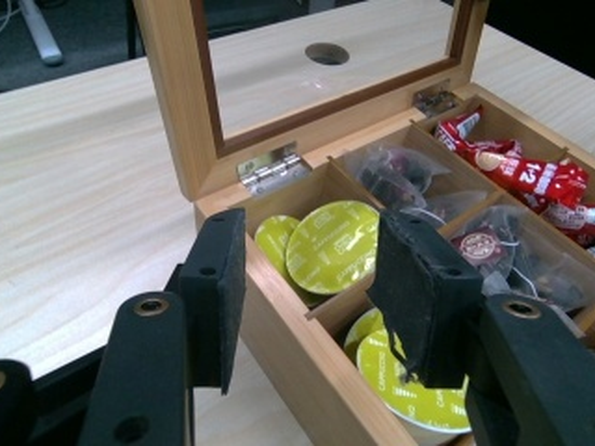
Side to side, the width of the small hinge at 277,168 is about 0.018 m.
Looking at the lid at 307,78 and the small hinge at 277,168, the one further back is the lid.
